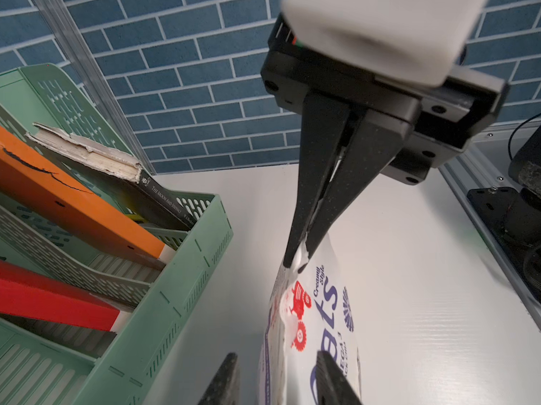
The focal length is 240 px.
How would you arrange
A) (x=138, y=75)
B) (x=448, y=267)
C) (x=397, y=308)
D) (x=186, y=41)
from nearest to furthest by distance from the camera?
(x=397, y=308)
(x=448, y=267)
(x=186, y=41)
(x=138, y=75)

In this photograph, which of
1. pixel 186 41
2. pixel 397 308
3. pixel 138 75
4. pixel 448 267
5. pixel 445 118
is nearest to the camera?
pixel 445 118

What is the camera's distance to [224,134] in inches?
24.46

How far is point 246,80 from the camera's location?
53.9cm

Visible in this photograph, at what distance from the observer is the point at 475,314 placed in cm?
27.7

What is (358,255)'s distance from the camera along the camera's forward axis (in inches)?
14.27

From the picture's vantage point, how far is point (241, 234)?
433mm

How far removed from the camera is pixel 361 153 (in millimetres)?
100

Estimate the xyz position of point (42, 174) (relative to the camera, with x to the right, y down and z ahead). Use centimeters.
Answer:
(-17.1, -2.0, 18.9)

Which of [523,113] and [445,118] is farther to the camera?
[523,113]

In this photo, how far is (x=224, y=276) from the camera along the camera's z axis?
0.373m

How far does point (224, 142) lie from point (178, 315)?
0.431 metres

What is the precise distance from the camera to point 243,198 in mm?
521

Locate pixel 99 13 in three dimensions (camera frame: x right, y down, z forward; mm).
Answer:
(-323, -335, 494)

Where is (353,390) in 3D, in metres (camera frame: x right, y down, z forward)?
(0.025, 0.053, 0.068)

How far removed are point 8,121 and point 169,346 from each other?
30.8 cm

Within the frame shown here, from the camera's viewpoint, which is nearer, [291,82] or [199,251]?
[291,82]

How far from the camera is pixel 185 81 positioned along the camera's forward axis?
0.557 m

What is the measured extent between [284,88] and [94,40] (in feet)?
1.983

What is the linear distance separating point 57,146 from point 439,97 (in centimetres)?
33.5

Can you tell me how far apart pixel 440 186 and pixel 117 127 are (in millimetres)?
728

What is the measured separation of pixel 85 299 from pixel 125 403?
11.1 cm

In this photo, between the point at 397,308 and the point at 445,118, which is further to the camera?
the point at 397,308
